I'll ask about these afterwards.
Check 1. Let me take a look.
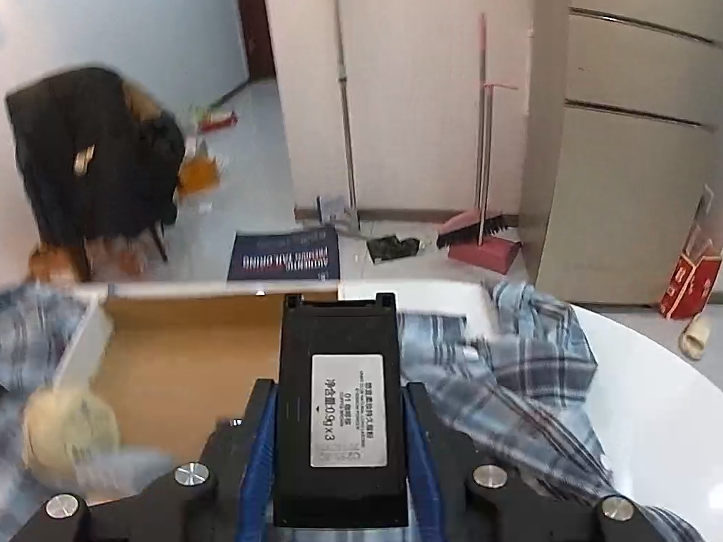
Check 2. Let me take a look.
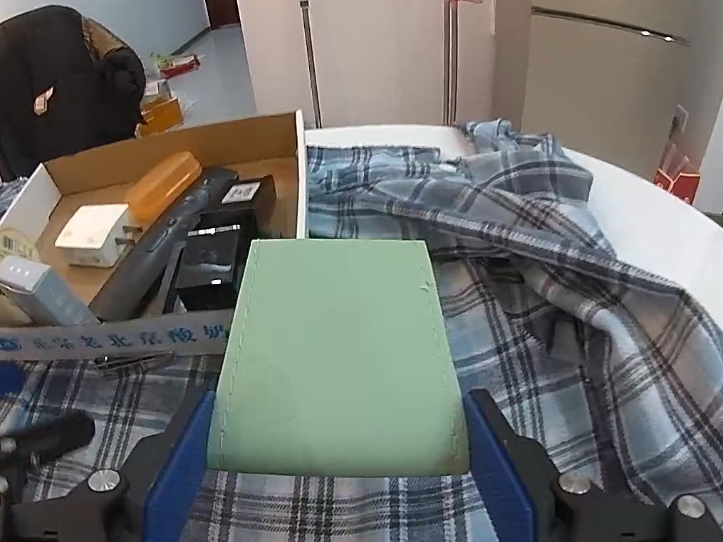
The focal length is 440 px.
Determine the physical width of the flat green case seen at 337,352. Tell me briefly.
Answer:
68 millimetres
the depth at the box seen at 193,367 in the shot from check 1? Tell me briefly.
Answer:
Estimated at 364 millimetres.
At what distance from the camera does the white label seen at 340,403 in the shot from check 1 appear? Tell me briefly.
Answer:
Roughly 111 millimetres from the viewpoint.
